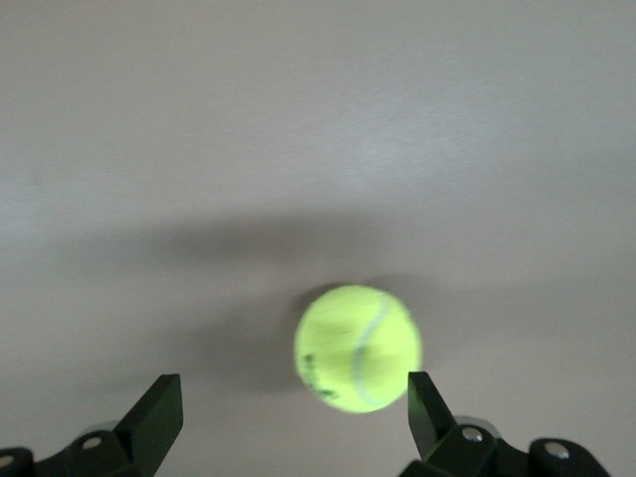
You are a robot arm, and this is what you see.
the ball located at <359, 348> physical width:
2.6 in
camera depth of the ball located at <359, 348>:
7.4 in
